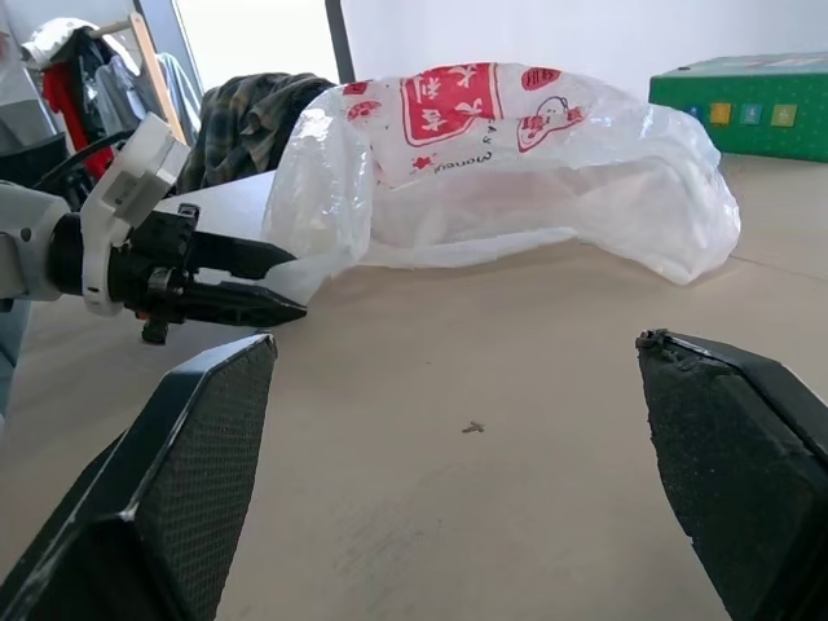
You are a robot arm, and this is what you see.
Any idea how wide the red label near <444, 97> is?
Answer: Around 7.3 cm across.
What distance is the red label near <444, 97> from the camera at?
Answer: Close to 38.6 cm.
